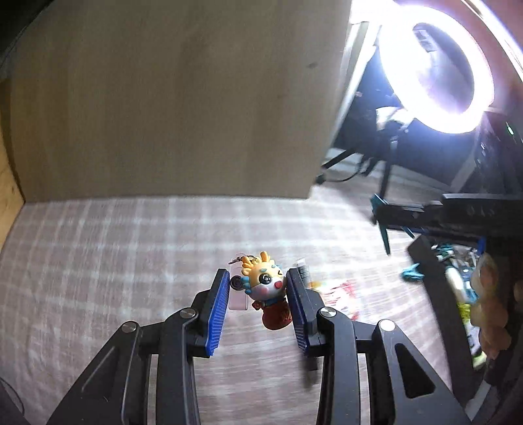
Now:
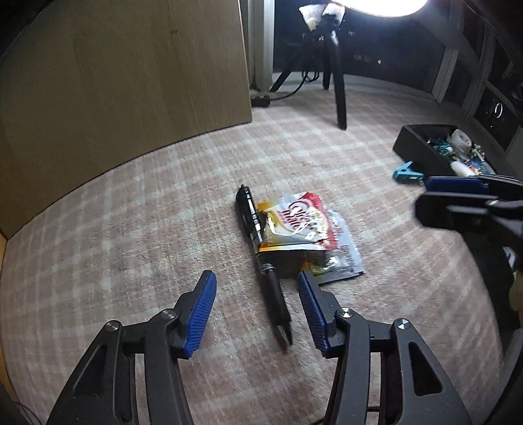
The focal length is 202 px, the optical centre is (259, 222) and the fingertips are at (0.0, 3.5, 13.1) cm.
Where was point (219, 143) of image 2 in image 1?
[280, 212]
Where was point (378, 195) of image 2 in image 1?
[387, 289]
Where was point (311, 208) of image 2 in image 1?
[342, 294]
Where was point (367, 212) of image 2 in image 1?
[377, 302]
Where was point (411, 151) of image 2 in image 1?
[420, 256]
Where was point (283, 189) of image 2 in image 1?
[326, 274]
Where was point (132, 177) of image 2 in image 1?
[195, 215]
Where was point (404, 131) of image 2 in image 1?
[418, 238]
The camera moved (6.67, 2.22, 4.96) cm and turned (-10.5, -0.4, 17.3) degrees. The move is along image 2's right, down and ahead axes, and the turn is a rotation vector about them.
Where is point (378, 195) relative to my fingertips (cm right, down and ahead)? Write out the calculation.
In image 1: (387, 289)
Lens distortion: too large to triangulate
Depth: about 18.5 cm
Right of the camera: about 12.5 cm
Down from the camera: about -2.8 cm
Offset = (right, down, depth) - fingertips = (12.5, -2.8, 18.5) - (0.0, 3.5, 13.1) = (12.5, -6.3, 5.4) cm
Between the fingers? no
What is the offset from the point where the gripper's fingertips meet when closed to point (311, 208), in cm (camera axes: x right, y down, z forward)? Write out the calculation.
In image 1: (342, 294)
Lens distortion: too large to triangulate
Depth: about 14.7 cm
Right of the camera = (x - centre x) * depth / focal length = (311 - 259) * 14.7 / 202 = 3.8 cm
Down from the camera = (y - centre y) * depth / focal length = (208 - 222) * 14.7 / 202 = -1.0 cm
Offset = (right, down, depth) - fingertips = (3.8, -1.0, 14.7) - (0.0, 3.5, 13.1) = (3.8, -4.5, 1.6) cm
Between the fingers? no
